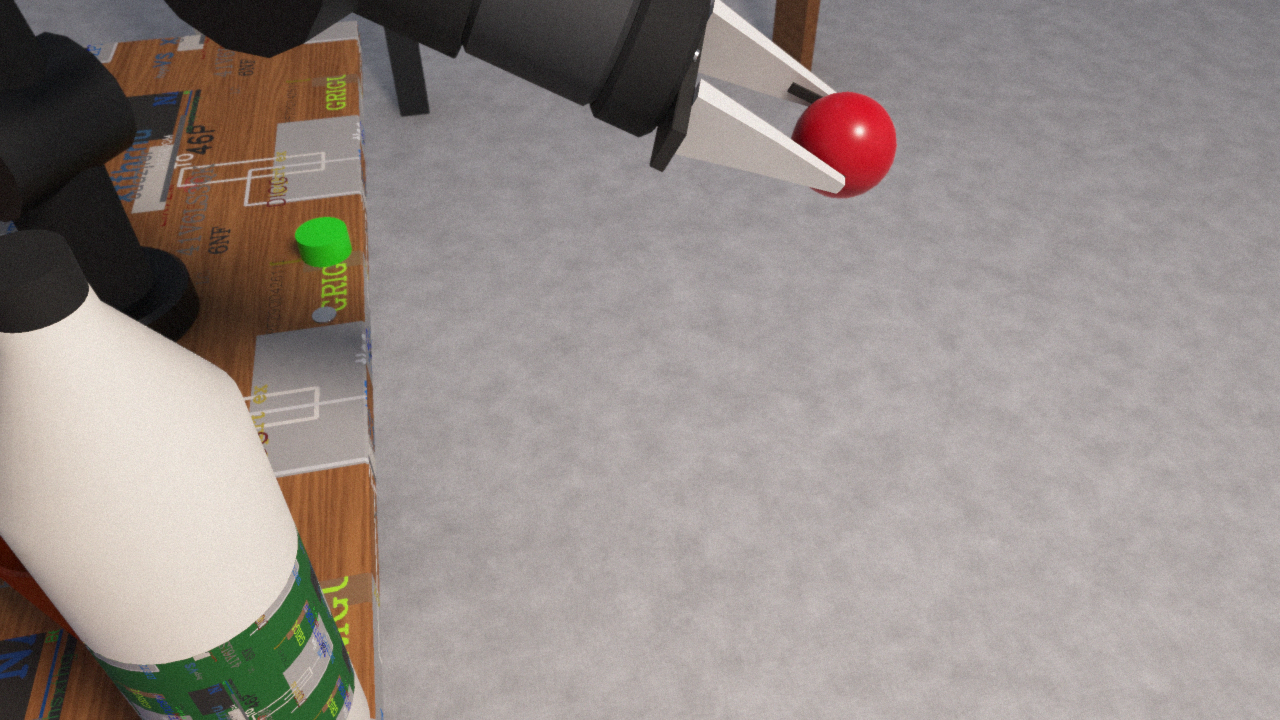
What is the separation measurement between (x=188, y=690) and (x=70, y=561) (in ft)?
0.290

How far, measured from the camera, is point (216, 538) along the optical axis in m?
0.333

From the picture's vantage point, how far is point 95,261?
0.657 meters

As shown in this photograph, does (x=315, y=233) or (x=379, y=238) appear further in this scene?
(x=379, y=238)

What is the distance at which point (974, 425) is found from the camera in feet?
5.317

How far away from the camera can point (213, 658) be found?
14.27 inches

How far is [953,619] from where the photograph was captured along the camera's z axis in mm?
1348

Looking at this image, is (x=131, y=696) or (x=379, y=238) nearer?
(x=131, y=696)

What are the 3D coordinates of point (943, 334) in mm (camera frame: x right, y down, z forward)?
(574, -48, 1791)

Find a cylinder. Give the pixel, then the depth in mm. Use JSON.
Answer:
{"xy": [323, 242], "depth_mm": 772}

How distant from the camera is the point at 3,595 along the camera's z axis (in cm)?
55.5

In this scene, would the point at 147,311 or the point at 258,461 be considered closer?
the point at 258,461

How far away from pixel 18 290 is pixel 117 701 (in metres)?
0.328

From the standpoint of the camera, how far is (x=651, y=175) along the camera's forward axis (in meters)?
2.192

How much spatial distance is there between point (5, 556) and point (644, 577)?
999mm

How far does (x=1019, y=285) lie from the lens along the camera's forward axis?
6.227ft

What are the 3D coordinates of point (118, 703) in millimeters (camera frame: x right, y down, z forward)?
(-279, 184, 506)

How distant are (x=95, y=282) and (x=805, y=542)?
1.058 meters
